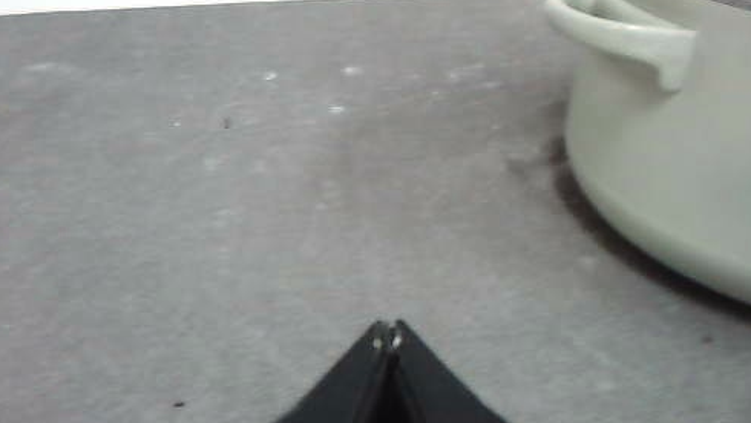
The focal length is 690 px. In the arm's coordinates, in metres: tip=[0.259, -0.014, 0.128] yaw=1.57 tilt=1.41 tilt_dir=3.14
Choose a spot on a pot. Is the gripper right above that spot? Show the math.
Pot: pixel (745, 173)
Where the gripper would land: below the image
Error right in the image ≈ 0.139 m
Error up in the image ≈ 0.140 m
Image right, in the arm's axes = (cos(yaw), sin(yaw)) = (cos(1.57), sin(1.57)) = (0.001, 1.000)
Image up, in the arm's axes = (-sin(yaw), cos(yaw)) = (-1.000, 0.001)
Move = error right * image right + error up * image up = 0.139 * (0.001, 1.000) + 0.140 * (-1.000, 0.001) = (-0.140, 0.139) m
Target = tip + move = (0.259, -0.014) + (-0.140, 0.139) = (0.119, 0.125) m
Distance to move = sqrt((-0.140)^2 + 0.139^2) = 0.197 m
Lined up (within 0.02 m)? 0.197 >= 0.02, so no
